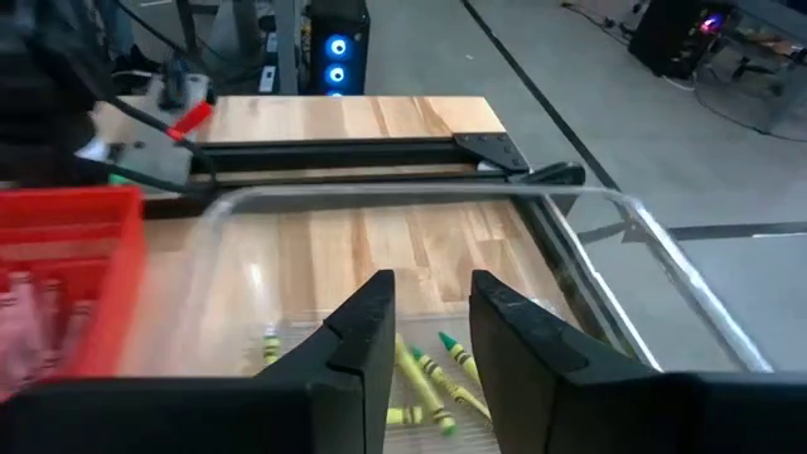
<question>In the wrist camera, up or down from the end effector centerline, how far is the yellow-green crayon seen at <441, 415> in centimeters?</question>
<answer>Down 13.1 cm</answer>
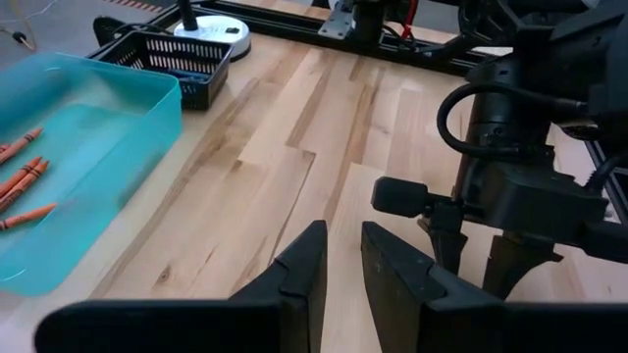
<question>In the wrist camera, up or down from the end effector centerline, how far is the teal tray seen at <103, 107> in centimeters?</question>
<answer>Up 0.3 cm</answer>
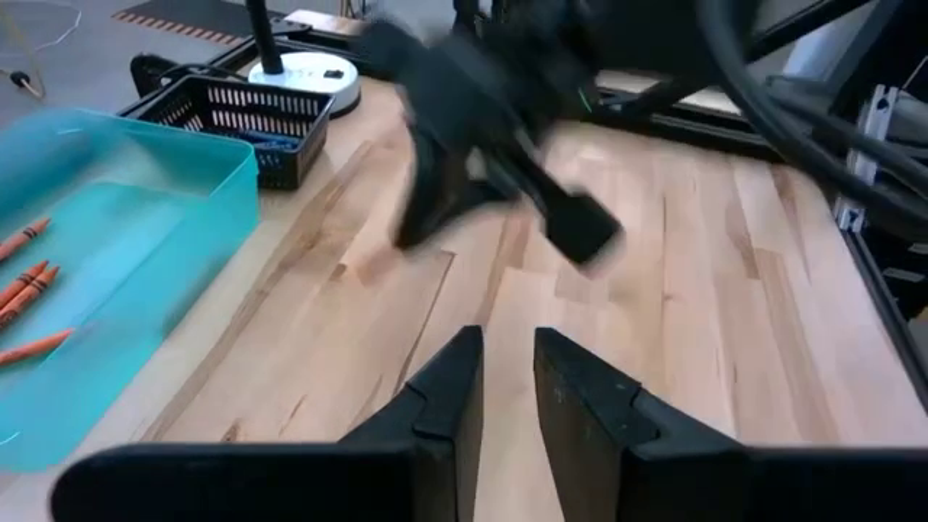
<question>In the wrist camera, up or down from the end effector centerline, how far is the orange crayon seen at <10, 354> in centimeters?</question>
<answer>Down 9.7 cm</answer>
